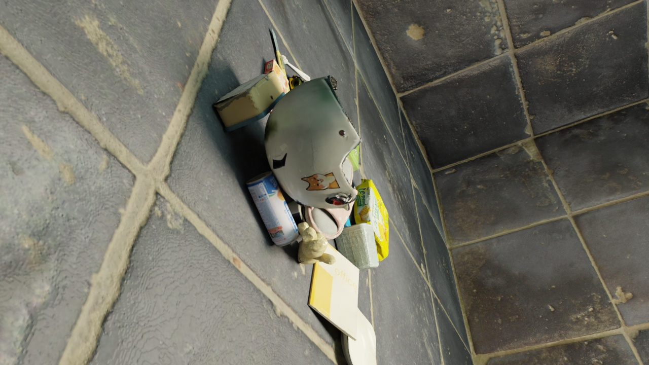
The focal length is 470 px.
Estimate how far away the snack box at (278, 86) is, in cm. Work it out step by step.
Endpoints: (265, 63), (272, 108)
Actual span ~ 11.0 cm
Apparent span = sqrt((272 - 265)**2 + (108 - 63)**2) = 46 px
Distance = focal length * actual span / apparent span = 470 * 11.0 / 46 = 112.4 cm
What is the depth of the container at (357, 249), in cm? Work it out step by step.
Endpoints: (352, 225), (360, 269)
Actual span ~ 11.8 cm
Apparent span = sqrt((360 - 352)**2 + (269 - 225)**2) = 45 px
Distance = focal length * actual span / apparent span = 470 * 11.8 / 45 = 123.2 cm
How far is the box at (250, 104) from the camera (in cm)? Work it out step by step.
Endpoints: (219, 118), (282, 85)
Actual span ~ 13.6 cm
Apparent span = sqrt((282 - 219)**2 + (118 - 85)**2) = 71 px
Distance = focal length * actual span / apparent span = 470 * 13.6 / 71 = 90.0 cm
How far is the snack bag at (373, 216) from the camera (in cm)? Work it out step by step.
Endpoints: (356, 187), (387, 255)
Actual span ~ 23.6 cm
Apparent span = sqrt((387 - 356)**2 + (255 - 187)**2) = 75 px
Distance = focal length * actual span / apparent span = 470 * 23.6 / 75 = 147.9 cm
